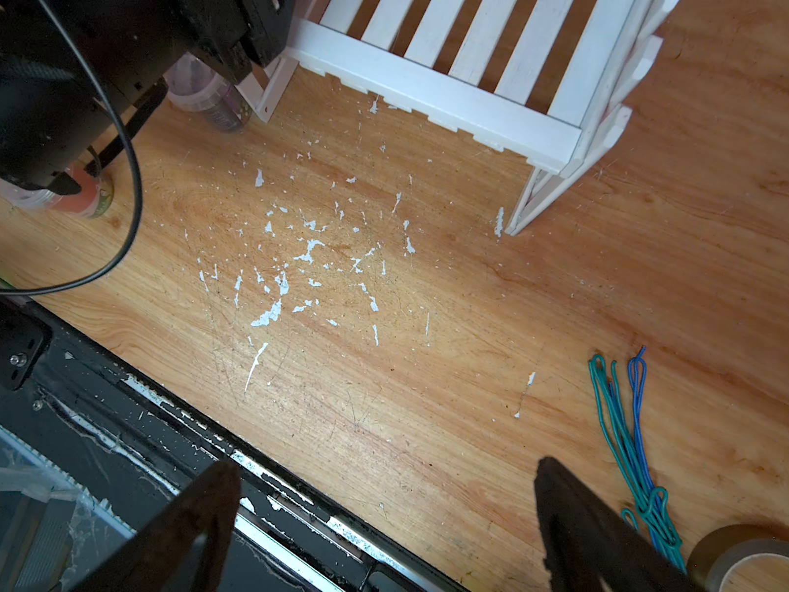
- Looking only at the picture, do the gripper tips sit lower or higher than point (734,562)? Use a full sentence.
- In the picture, the gripper tips appear higher than point (734,562).
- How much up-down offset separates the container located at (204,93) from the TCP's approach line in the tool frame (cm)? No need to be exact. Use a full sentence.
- In the wrist view, the vertical jog that puts the tool tip in line with the container located at (204,93) is 10 cm up.
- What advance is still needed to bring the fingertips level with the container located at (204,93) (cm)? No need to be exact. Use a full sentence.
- The container located at (204,93) lies ahead of the gripper tips, along the gripper axis, by 29 cm.
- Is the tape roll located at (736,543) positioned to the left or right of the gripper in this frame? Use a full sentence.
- Aligning the TCP with the tape roll located at (736,543) requires a shift to the right.
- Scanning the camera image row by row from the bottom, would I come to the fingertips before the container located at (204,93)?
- Yes.
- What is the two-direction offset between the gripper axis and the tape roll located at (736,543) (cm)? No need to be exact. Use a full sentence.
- In gripper coordinates, pointing the fingers straight at the tape roll located at (736,543) calls for a shift of 28 cm right and 19 cm down.
